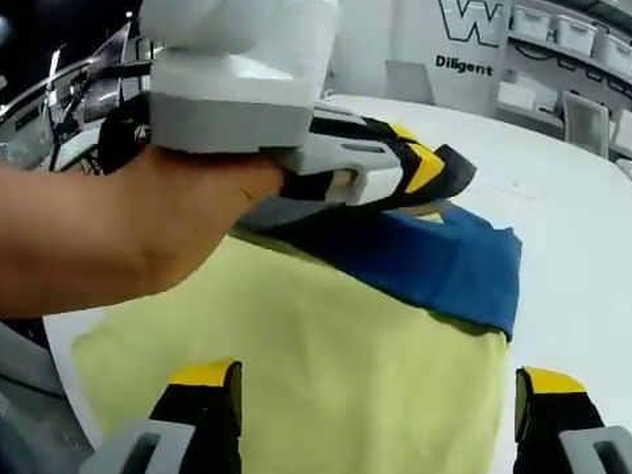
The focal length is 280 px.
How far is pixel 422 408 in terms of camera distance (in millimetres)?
147

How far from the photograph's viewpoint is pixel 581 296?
0.184m

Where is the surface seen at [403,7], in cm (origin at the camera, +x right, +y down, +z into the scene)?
(64.5, -210.3, 179.7)

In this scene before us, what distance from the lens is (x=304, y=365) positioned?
18.6 centimetres

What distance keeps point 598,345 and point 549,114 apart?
2.082 m

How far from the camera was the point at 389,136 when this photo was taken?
0.543 feet

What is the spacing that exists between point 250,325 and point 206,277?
8.0 centimetres

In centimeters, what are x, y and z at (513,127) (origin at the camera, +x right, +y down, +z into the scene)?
(63.6, -37.9, 70.1)

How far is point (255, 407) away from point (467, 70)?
2660 millimetres

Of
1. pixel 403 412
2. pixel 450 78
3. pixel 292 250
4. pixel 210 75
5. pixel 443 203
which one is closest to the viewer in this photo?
pixel 210 75

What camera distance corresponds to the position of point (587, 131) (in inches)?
30.86

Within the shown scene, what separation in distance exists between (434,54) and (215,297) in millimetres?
2619

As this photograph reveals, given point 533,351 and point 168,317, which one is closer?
point 533,351

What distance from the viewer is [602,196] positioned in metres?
0.344

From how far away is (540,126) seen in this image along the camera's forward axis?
61.34 inches

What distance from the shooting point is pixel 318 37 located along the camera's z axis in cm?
7.4

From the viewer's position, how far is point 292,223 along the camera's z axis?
1.027 feet

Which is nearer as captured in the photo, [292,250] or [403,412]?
[403,412]

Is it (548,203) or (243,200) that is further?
(548,203)

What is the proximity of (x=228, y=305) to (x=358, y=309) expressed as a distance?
0.115 m

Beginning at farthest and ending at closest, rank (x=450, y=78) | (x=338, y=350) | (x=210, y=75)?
(x=450, y=78)
(x=338, y=350)
(x=210, y=75)

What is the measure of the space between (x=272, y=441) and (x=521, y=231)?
13.64 inches

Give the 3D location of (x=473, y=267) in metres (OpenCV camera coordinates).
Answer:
(0.146, 0.029, 0.230)
